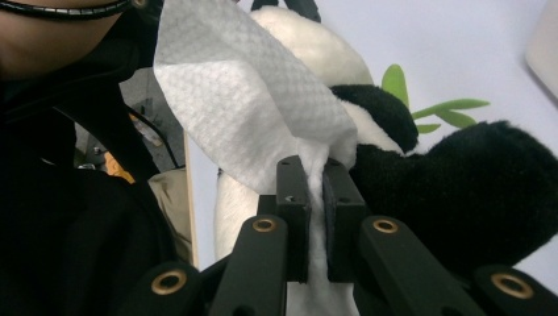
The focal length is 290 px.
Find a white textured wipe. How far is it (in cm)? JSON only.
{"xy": [261, 115], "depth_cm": 10.2}
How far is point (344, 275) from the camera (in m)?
0.079
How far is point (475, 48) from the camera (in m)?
0.296
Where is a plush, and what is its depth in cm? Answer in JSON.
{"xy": [463, 190], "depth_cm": 9.0}
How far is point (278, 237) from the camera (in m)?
0.065
